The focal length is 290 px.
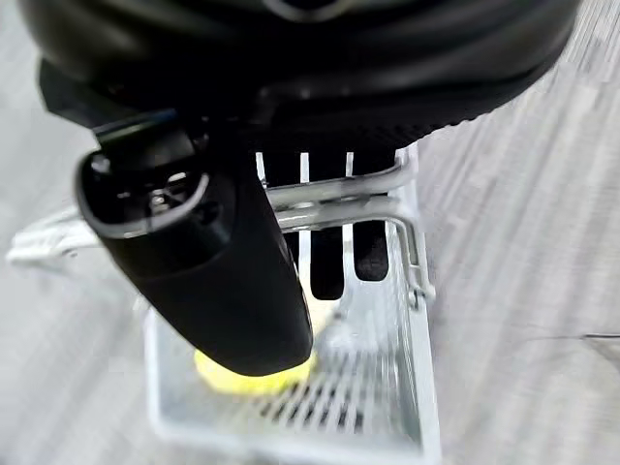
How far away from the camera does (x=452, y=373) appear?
0.543 m

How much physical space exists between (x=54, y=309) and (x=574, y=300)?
1.069 meters

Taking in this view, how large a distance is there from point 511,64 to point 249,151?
0.165 feet

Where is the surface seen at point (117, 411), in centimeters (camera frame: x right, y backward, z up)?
(-37.4, -57.3, -33.1)

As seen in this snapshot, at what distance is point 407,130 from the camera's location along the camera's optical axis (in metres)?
0.062

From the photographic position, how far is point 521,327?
21.74 inches

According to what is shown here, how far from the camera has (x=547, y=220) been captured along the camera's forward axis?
59.6 cm

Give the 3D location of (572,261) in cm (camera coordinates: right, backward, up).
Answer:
(51.6, -57.3, -3.7)

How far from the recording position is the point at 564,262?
0.574 metres

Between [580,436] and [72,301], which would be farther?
[72,301]

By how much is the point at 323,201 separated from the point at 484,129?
714 millimetres

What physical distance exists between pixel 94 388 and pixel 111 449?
11.9 cm

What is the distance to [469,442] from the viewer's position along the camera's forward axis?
0.511 m

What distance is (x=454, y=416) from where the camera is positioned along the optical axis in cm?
52.4

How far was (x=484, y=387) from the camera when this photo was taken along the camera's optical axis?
0.532 meters

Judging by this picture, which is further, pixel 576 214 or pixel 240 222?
pixel 576 214

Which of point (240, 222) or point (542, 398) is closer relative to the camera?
point (240, 222)
